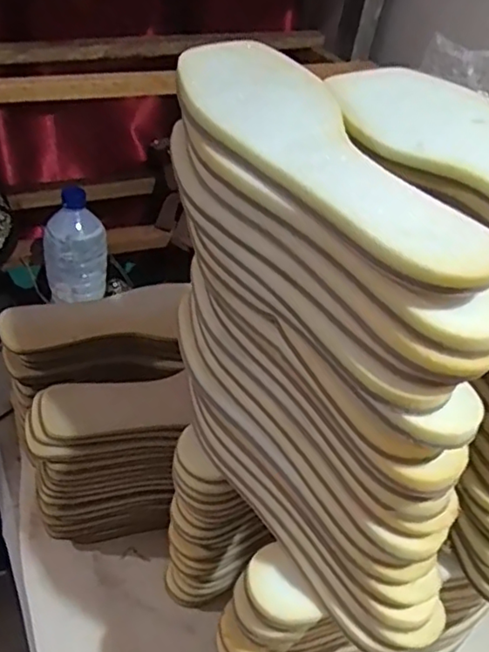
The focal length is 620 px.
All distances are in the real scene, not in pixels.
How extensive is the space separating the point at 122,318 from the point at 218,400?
0.23 metres

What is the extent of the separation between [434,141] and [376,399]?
0.524ft

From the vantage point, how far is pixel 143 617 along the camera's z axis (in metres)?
0.55

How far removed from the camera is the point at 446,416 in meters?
0.28

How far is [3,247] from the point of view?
0.83m

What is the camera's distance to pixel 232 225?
0.33m

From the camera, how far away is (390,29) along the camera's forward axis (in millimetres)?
968

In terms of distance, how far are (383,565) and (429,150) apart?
0.739ft

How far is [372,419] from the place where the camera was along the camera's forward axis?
28.9 centimetres

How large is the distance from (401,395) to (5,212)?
75.7 centimetres

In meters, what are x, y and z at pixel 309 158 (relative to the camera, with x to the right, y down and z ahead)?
(0.031, -0.082, 0.308)

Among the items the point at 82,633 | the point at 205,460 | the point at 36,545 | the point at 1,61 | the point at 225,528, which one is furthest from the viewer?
the point at 1,61

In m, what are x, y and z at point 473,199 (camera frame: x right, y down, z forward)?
(0.121, -0.067, 0.337)

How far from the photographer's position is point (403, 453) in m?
0.28

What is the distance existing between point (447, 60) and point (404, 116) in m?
0.37

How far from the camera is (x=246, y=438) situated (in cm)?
39.2

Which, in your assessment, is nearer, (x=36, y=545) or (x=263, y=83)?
(x=263, y=83)

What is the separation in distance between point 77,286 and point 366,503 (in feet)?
2.08

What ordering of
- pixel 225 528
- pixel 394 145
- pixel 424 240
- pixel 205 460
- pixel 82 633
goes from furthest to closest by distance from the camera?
1. pixel 82 633
2. pixel 225 528
3. pixel 205 460
4. pixel 394 145
5. pixel 424 240

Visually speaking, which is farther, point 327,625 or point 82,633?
point 82,633

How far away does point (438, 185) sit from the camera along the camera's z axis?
34.1 centimetres

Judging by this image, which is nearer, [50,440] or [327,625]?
[327,625]

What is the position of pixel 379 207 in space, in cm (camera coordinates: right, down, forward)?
(6.0, -5.2, 28.1)
